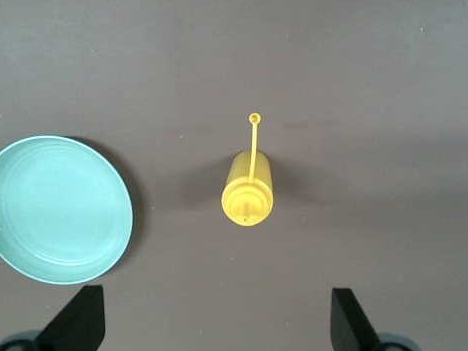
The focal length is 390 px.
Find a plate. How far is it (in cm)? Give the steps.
Location: (56, 209)
Edges: (55, 136), (55, 283)
Size in the image = 283 − 136 = 147 px
True size ≈ 19.6 cm
Depth = focal length × true size / size in the image = 390 × 19.6 / 147 = 52.0 cm
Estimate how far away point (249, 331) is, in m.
0.540
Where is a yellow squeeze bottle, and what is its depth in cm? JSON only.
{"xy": [247, 196], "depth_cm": 34.6}
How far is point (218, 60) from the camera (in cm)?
46.8
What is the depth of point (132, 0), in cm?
45.8
